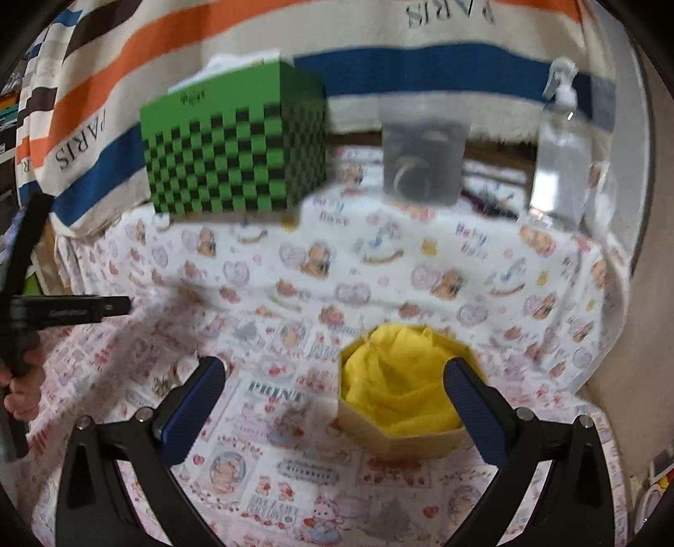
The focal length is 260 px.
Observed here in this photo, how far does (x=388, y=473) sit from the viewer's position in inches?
5.74

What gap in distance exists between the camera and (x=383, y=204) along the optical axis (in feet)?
0.711

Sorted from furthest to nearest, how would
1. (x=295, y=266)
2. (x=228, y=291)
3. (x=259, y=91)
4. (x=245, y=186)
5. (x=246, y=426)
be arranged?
(x=228, y=291) > (x=295, y=266) > (x=245, y=186) > (x=246, y=426) > (x=259, y=91)

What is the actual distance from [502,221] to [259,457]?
28.7 cm

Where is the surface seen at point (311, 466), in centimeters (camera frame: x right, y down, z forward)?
(-1.7, 13.1, 15.2)

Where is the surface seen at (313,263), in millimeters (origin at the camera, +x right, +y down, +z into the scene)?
(-21, -20, 251)

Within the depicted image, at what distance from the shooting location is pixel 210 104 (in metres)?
0.160

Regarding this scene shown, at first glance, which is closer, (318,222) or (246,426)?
(246,426)

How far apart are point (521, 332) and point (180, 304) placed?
44.4 cm

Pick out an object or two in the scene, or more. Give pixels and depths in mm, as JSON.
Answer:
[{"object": "yellow-lined box", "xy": [400, 404], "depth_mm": 183}]

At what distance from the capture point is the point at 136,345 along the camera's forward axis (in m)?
0.240

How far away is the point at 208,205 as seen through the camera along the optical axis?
0.218 m

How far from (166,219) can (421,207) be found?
0.952 ft

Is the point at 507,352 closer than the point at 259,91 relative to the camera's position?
No

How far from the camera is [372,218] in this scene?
0.220 metres

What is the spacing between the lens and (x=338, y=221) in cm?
22.7

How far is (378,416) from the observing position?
177 mm

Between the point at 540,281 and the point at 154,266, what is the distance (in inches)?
18.89
